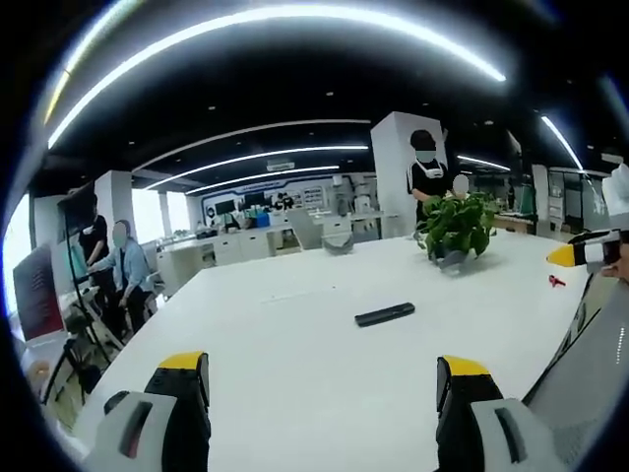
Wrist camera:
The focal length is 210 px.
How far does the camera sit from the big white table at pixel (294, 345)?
38.9 cm, roughly.

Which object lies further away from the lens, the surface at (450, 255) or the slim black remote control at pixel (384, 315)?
I'd go with the surface at (450, 255).

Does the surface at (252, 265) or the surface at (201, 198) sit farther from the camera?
Looks like the surface at (201, 198).

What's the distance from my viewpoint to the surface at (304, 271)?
About 88.0 cm.

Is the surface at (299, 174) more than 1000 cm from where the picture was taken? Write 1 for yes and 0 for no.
0

